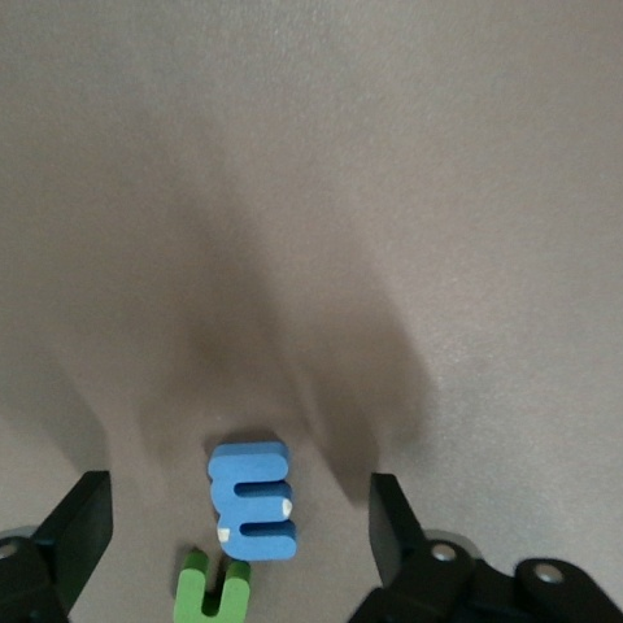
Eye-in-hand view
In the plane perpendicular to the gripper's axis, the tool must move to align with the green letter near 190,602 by 0.6 inches to the left and 1.1 inches down.
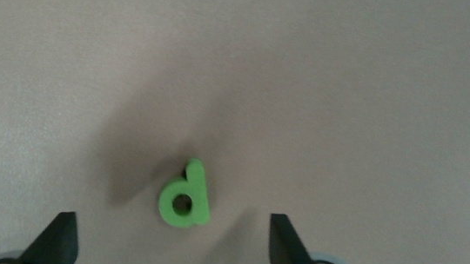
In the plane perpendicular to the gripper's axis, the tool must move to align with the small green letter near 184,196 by 0.2 inches to the right and 0.6 inches up.
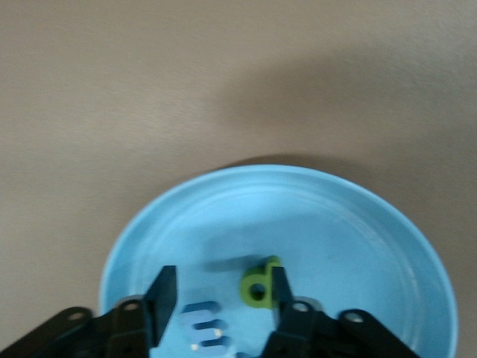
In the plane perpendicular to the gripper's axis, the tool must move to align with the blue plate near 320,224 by 2.2 inches to the right and 1.5 inches up.
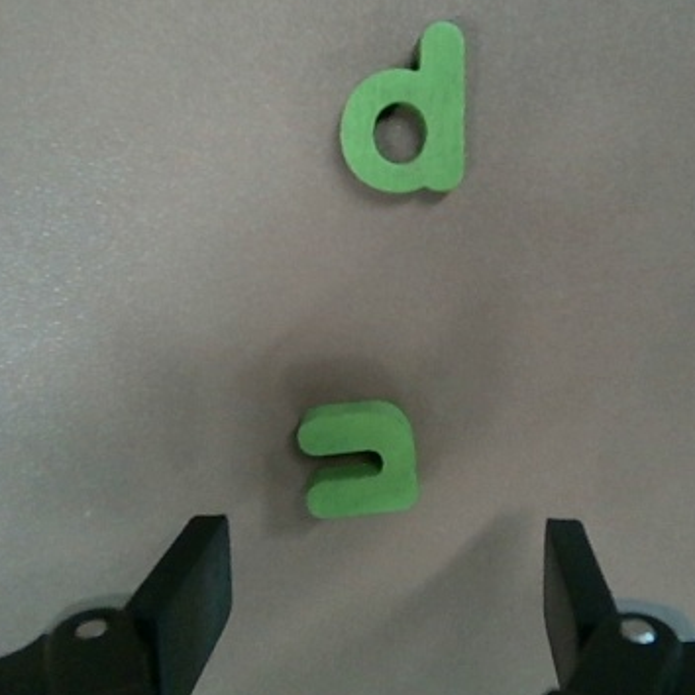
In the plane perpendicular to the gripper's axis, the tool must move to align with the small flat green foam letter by 0.1 inches to the right and 1.0 inches up.
